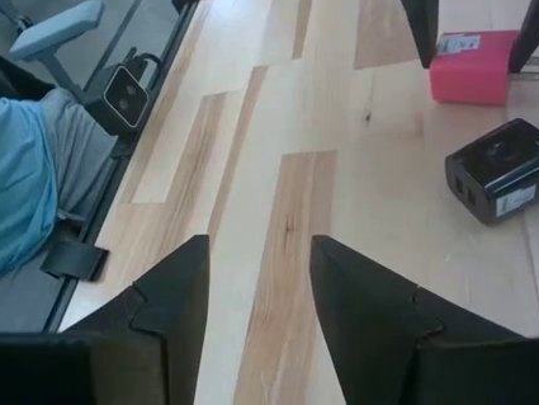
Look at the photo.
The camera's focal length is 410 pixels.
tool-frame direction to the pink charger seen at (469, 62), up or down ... up
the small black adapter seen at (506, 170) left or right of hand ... right
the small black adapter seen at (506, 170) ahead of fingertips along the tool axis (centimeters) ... 7.8
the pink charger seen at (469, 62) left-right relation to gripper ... right
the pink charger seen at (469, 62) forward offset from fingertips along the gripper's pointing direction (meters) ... 0.139
